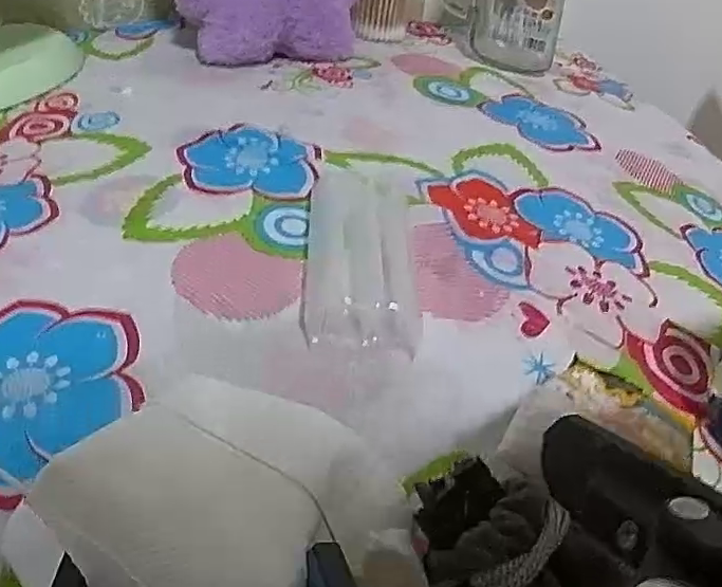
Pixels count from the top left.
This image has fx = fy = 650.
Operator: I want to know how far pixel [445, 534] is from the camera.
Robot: 14.7 cm.
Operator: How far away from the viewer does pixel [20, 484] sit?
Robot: 16.6 cm.
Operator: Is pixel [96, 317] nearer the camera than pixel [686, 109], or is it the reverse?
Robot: Pixel [96, 317].
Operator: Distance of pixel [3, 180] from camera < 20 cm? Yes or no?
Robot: No.
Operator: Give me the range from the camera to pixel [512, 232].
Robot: 31.5 cm.
